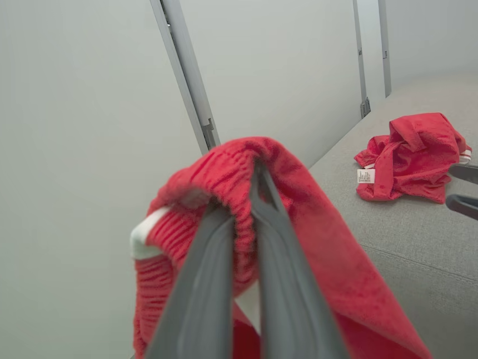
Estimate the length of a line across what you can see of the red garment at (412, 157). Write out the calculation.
Actual span ≈ 13.3 cm
Endpoints: (411, 195), (414, 114)
Apparent span = sqrt((414 - 411)^2 + (195 - 114)^2) = 81 px
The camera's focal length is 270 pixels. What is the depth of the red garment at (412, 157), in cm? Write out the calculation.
Depth = focal length * actual span / apparent span = 270 * 13.3 / 81 = 44.3 cm
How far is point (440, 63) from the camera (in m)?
1.26
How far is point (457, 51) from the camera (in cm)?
118.7
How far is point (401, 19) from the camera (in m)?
1.31
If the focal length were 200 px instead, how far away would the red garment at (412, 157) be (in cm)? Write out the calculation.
Depth = focal length * actual span / apparent span = 200 * 13.3 / 81 = 32.8 cm
